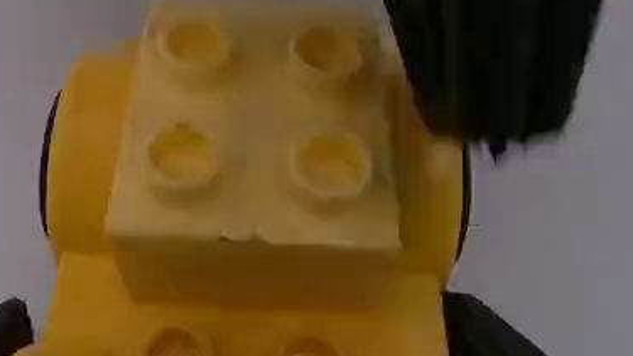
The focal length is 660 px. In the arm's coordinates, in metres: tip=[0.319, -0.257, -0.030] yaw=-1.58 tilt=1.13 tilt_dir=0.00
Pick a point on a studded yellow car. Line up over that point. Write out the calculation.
Studded yellow car: pixel (243, 318)
Where the gripper would land: (237, 334)
Gap right in the picture ≈ 0.001 m
Gap up in the picture ≈ -0.004 m
Picture right, in the arm's axes = (cos(yaw), sin(yaw)) = (cos(-1.58), sin(-1.58)) = (-0.009, -1.000)
Picture up, in the arm's axes = (-sin(yaw), cos(yaw)) = (1.000, -0.009)
Move = gap right × picture right + gap up × picture up = 0.001 × (-0.009, -1.000) + (-0.004) × (1.000, -0.009) = (-0.004, -0.001) m
Target = tip + move = (0.319, -0.257) + (-0.004, -0.001) = (0.315, -0.258) m
Length of the move = √((-0.004)² + (-0.001)²) = 0.004 m
Already lined up (within 0.02 m)? 0.004 < 0.02, so yes
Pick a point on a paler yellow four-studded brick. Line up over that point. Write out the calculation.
Paler yellow four-studded brick: pixel (254, 115)
Where the gripper would land: (237, 334)
Gap right in the picture ≈ 0.002 m
Gap up in the picture ≈ 0.014 m
Picture right, in the arm's axes = (cos(yaw), sin(yaw)) = (cos(-1.58), sin(-1.58)) = (-0.009, -1.000)
Picture up, in the arm's axes = (-sin(yaw), cos(yaw)) = (1.000, -0.009)
Move = gap right × picture right + gap up × picture up = 0.002 × (-0.009, -1.000) + 0.014 × (1.000, -0.009) = (0.014, -0.002) m
Target = tip + move = (0.319, -0.257) + (0.014, -0.002) = (0.333, -0.259) m
Length of the move = √(0.014² + (-0.002)²) = 0.014 m
Already lined up (within 0.02 m)? 0.014 < 0.02, so yes
